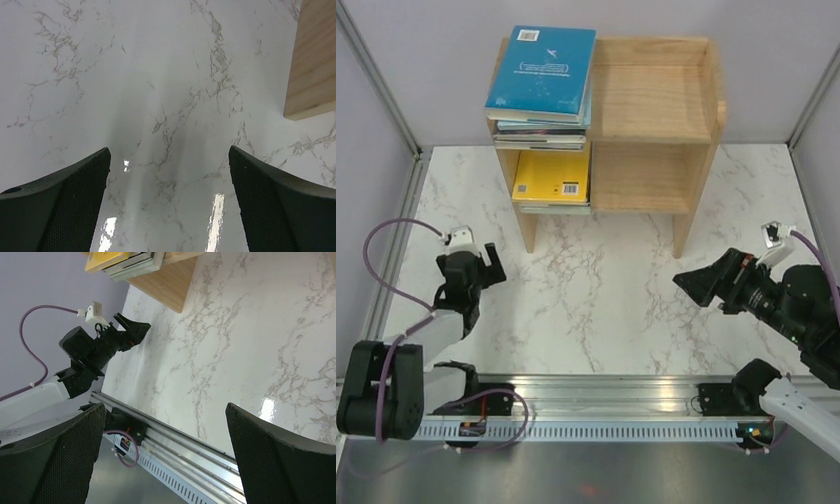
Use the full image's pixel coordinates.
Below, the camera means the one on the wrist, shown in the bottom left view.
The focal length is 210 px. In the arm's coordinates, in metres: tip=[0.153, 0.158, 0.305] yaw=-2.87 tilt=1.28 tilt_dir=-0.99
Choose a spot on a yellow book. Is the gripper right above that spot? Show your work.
Yellow book: at (105, 260)
Going straight down, the gripper lands at: (285, 424)
Error right in the picture: about -0.152 m
Error up in the picture: about 0.257 m
Picture right, in the arm's axes = (cos(yaw), sin(yaw)) = (cos(-2.87), sin(-2.87)) = (-0.963, -0.268)
Picture up, in the arm's axes = (-sin(yaw), cos(yaw)) = (0.268, -0.963)
Move = error right * picture right + error up * picture up = -0.152 * (-0.963, -0.268) + 0.257 * (0.268, -0.963) = (0.215, -0.207) m
Target = tip + move = (0.153, 0.158) + (0.215, -0.207) = (0.368, -0.049) m
Distance to move = sqrt(0.215^2 + (-0.207)^2) = 0.298 m
Lined up (within 0.02 m)? 0.298 >= 0.02, so no
